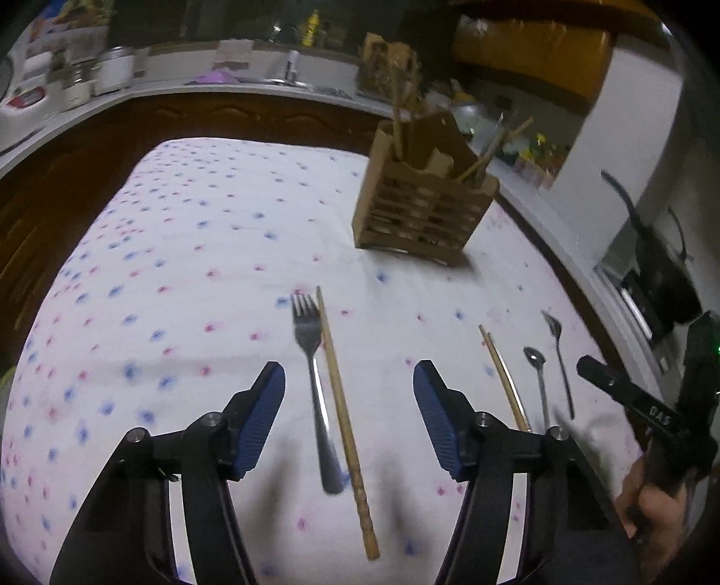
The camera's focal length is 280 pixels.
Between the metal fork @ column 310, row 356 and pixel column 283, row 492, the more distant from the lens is the metal fork @ column 310, row 356.
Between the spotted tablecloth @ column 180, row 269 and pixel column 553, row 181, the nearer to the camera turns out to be the spotted tablecloth @ column 180, row 269.
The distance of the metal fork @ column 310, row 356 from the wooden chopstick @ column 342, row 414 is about 2.1 in.
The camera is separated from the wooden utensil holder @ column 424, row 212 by 11.8 in.
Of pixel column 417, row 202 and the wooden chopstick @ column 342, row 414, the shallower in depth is the wooden chopstick @ column 342, row 414.
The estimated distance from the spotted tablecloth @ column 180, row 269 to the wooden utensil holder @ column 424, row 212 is 10.5 in.
